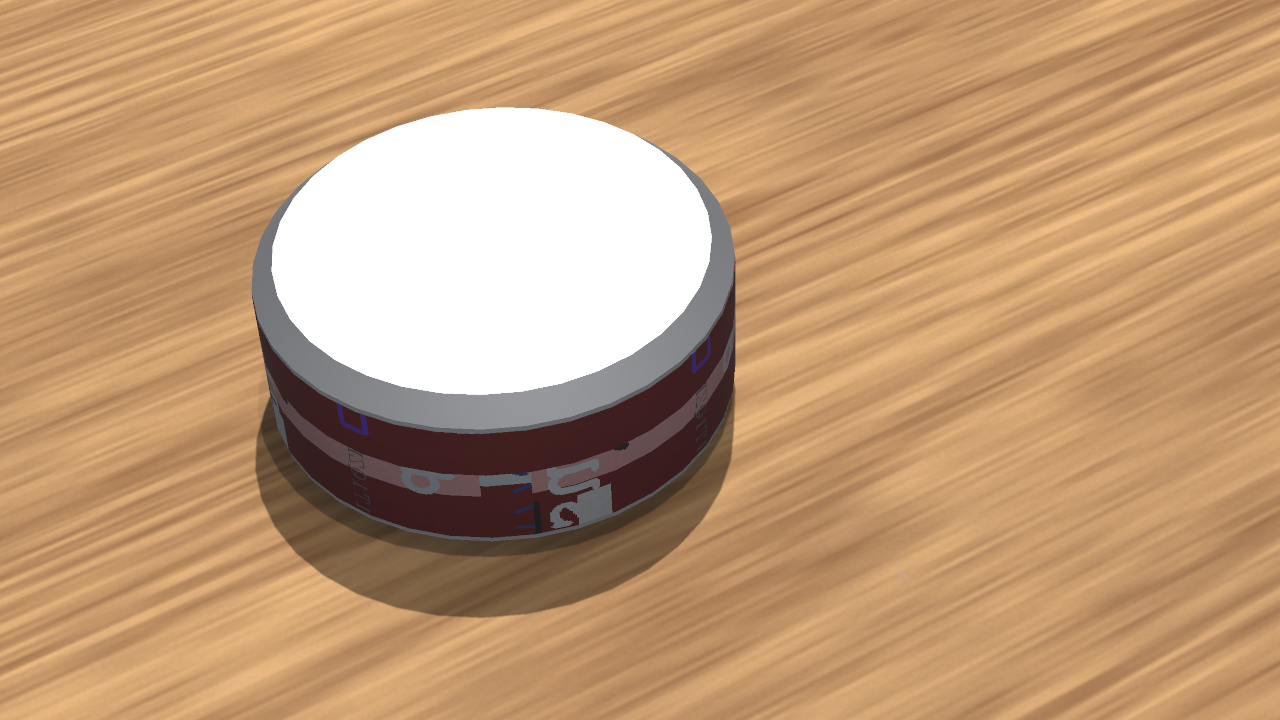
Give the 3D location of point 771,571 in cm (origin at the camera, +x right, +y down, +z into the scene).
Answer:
(2.2, 3.6, 41.2)

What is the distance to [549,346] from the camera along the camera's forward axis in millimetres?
403

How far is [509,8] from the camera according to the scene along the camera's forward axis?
0.535 m

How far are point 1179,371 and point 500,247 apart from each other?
0.128m

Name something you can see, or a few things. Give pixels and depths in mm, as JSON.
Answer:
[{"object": "can", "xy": [498, 323], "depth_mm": 407}]

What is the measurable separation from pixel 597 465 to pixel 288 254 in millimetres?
67

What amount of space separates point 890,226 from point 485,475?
0.115 m

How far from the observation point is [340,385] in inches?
15.79

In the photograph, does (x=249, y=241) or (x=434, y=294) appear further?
(x=249, y=241)

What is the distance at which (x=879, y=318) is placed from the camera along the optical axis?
45.7cm

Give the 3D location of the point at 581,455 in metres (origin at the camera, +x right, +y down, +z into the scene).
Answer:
(-0.010, 0.016, 0.403)

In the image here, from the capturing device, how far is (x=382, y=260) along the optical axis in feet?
1.378

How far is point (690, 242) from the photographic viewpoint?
0.421 meters

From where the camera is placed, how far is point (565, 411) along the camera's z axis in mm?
396

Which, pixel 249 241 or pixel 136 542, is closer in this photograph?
pixel 136 542

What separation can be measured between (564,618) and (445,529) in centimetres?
2.6

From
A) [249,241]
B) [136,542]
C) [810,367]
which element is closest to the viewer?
[136,542]

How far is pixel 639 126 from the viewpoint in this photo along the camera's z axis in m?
0.502
